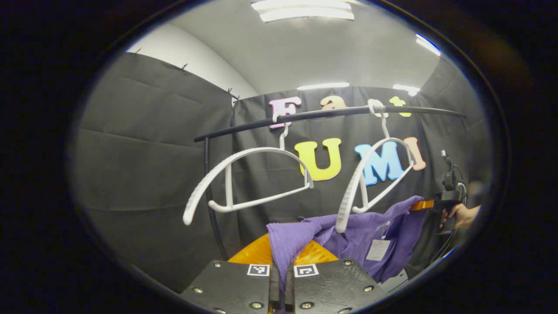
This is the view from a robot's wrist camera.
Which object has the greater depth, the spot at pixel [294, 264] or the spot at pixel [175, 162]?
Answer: It would be the spot at pixel [175, 162].
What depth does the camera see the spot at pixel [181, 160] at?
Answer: Close to 27.9 inches.
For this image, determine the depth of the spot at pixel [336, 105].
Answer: It's roughly 40.4 inches from the lens.
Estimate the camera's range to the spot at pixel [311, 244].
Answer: Somewhere near 3.8 inches.
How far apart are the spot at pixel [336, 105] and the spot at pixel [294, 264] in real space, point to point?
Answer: approx 48.1 inches
